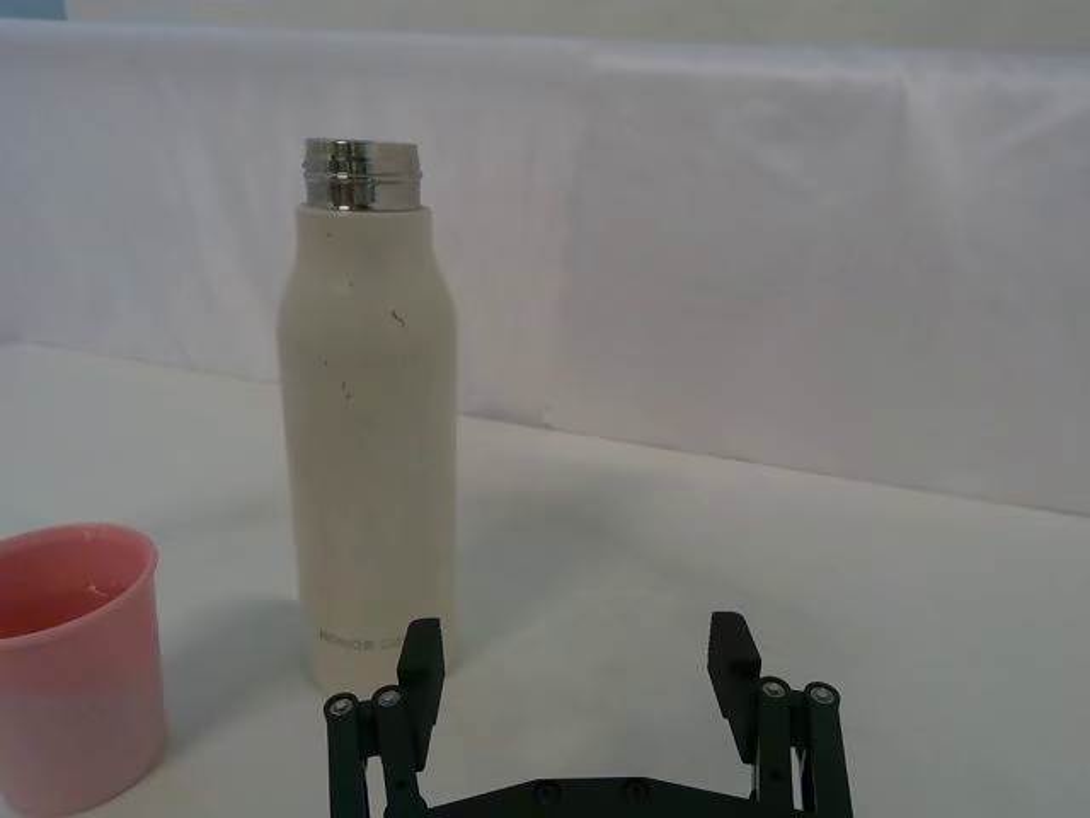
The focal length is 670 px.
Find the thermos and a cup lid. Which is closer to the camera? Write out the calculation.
Thermos: pixel (370, 442), depth: about 25.3 cm
Cup lid: pixel (72, 667), depth: about 21.6 cm
Compare the depths: 21.6 < 25.3
Answer: cup lid
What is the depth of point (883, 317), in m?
0.492
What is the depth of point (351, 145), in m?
0.231
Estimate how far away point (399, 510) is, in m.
0.268
